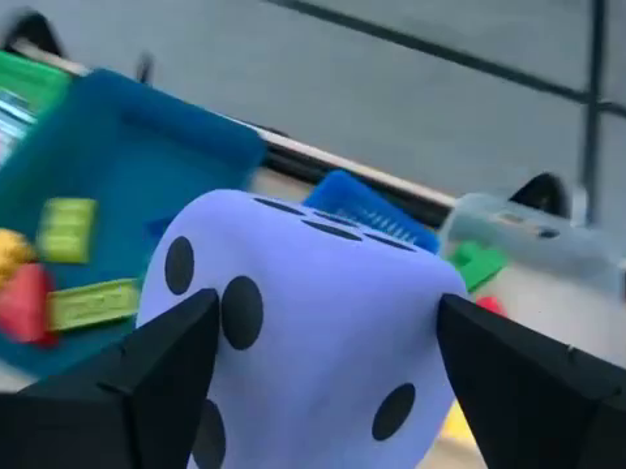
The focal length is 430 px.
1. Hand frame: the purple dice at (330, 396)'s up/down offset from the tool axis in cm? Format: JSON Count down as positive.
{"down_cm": 0.8}
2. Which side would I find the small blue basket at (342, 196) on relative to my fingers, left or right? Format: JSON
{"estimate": "right"}
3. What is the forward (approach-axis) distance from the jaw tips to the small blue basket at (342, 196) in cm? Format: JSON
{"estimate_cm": 27.4}
